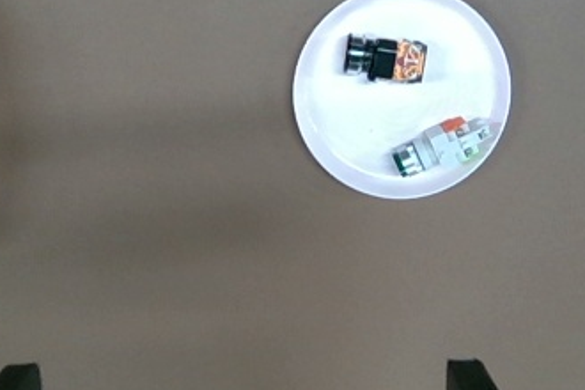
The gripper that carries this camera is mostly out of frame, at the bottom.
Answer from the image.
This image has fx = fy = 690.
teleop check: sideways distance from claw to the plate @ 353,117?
69 mm to the right.
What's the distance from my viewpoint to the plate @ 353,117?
586 mm.
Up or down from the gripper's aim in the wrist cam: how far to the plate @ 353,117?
17 mm up.
